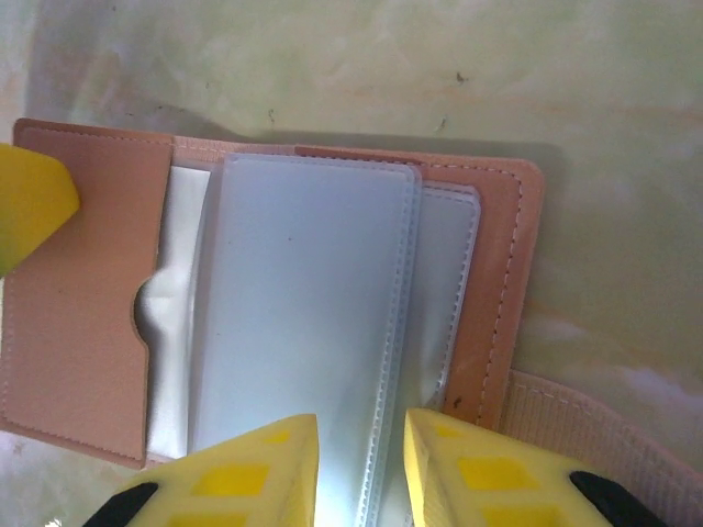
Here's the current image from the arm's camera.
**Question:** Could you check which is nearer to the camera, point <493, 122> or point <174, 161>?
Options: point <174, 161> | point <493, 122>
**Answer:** point <493, 122>

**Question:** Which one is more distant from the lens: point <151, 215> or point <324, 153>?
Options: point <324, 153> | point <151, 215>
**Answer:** point <151, 215>

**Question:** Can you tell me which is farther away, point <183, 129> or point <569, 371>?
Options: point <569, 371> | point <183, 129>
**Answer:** point <183, 129>

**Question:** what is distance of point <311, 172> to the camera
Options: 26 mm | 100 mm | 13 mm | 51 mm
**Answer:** 100 mm

